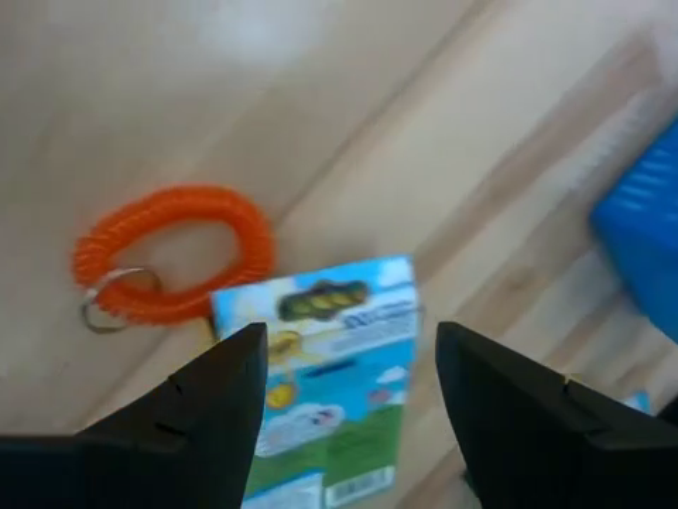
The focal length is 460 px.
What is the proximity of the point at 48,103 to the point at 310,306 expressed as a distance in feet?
0.273

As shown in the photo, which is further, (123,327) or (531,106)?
(531,106)

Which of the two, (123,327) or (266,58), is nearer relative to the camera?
(266,58)

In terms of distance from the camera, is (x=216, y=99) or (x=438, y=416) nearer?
(x=216, y=99)

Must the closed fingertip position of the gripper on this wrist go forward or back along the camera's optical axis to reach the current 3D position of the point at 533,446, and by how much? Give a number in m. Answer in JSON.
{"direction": "back", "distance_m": 0.039}

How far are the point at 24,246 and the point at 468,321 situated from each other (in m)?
0.175

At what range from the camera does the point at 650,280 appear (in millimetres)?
218

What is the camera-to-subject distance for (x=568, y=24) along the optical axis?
0.160m

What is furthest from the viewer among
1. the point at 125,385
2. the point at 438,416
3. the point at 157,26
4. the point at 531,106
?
the point at 438,416

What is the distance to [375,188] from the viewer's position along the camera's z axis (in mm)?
157

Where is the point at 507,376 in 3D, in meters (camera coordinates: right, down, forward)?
(0.028, 0.021, 0.078)

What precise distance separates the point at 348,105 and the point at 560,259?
0.143m

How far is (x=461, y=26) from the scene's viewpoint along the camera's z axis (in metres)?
0.141

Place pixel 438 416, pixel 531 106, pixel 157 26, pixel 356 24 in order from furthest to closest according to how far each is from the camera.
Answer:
pixel 438 416 → pixel 531 106 → pixel 356 24 → pixel 157 26

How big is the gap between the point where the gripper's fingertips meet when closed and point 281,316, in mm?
29

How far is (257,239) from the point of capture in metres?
0.139

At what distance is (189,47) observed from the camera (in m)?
0.110

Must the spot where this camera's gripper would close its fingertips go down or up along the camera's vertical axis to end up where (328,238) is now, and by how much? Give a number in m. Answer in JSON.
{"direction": "up", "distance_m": 0.026}

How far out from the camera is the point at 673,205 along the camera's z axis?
0.190 metres

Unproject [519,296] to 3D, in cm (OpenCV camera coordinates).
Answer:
(8.6, 2.0, 22.3)

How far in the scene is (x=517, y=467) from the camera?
7.5cm

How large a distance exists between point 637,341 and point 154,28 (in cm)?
32.3

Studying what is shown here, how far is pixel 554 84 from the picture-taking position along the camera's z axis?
17.1 centimetres

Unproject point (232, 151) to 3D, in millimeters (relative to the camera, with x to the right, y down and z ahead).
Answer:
(-30, -29, 127)

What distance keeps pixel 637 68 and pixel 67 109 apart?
20.4 cm

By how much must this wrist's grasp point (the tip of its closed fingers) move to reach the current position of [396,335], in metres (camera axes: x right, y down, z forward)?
(0.014, 0.006, 0.040)

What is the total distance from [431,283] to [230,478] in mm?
132
